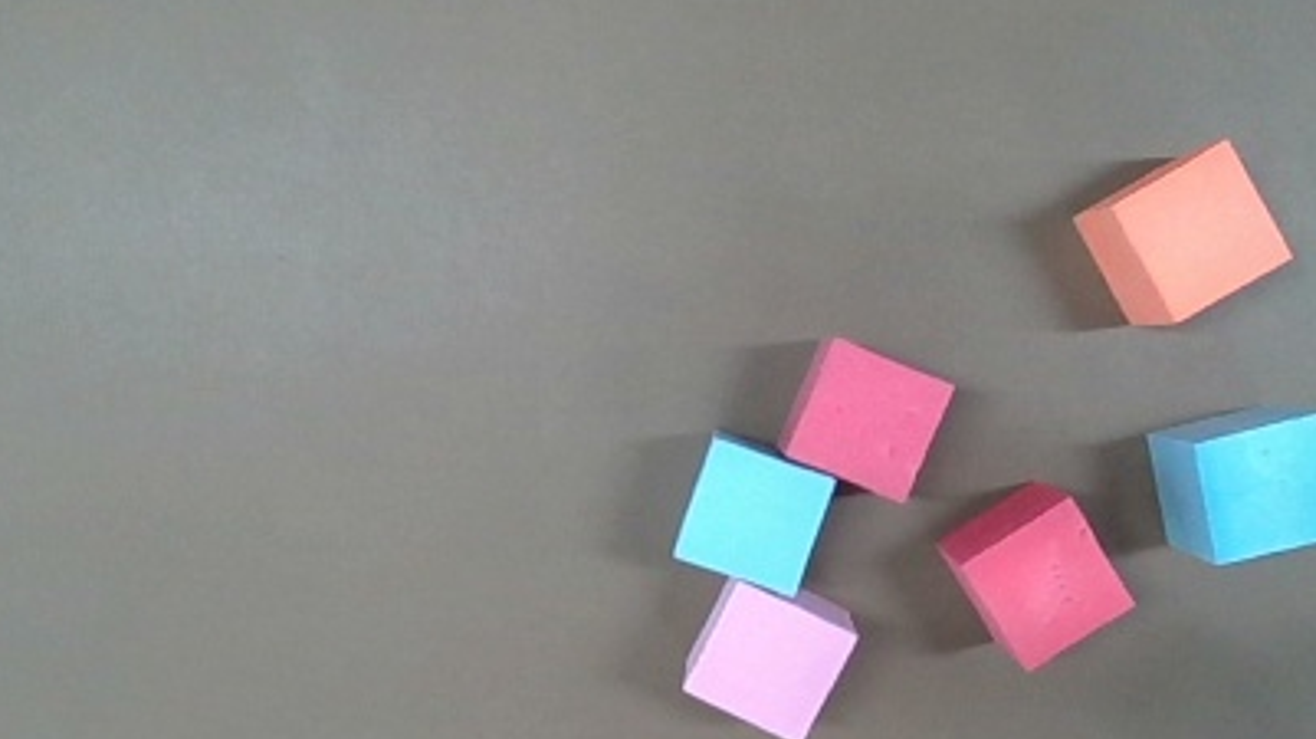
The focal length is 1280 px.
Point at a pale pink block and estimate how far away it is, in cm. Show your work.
Location: (766, 661)
Endpoints: (738, 718), (801, 591)
Size in the image = √((801 - 738)² + (718 - 591)²) = 142 px
Actual size ≈ 6.7 cm
Depth = focal length · actual size / size in the image = 1280 · 6.7 / 142 = 60.4 cm
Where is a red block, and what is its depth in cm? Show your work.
Location: (1028, 563)
Endpoints: (979, 608), (1094, 538)
Size in the image = √((1094 - 979)² + (608 - 538)²) = 135 px
Actual size ≈ 6.2 cm
Depth = focal length · actual size / size in the image = 1280 · 6.2 / 135 = 58.8 cm
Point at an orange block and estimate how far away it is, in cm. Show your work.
Location: (1183, 238)
Endpoints: (1106, 281), (1258, 196)
Size in the image = √((1258 - 1106)² + (281 - 196)²) = 174 px
Actual size ≈ 7.6 cm
Depth = focal length · actual size / size in the image = 1280 · 7.6 / 174 = 55.9 cm
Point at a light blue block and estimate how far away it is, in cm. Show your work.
Location: (753, 517)
Endpoints: (692, 493), (816, 537)
Size in the image = √((816 - 692)² + (537 - 493)²) = 132 px
Actual size ≈ 6.1 cm
Depth = focal length · actual size / size in the image = 1280 · 6.1 / 132 = 59.2 cm
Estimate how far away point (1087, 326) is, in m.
0.64
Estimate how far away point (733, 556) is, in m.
0.59
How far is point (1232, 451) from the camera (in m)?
0.58
